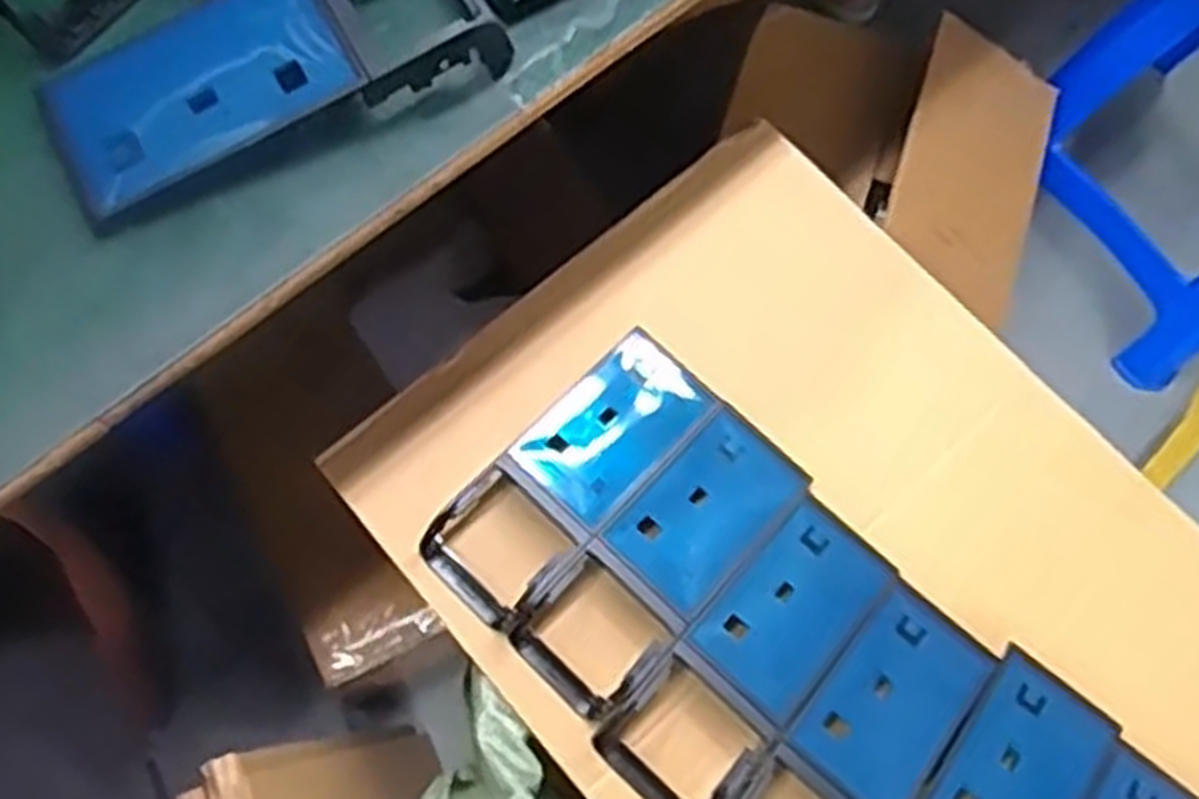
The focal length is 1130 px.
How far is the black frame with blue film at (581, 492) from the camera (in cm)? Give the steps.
Opposite edges: (678, 364), (456, 591)
True size ≈ 20.1 cm
Apparent size = √((678 - 456)² + (591 - 364)²) = 318 px
Distance from the camera = focal length · true size / apparent size = 1130 · 20.1 / 318 = 71.4 cm
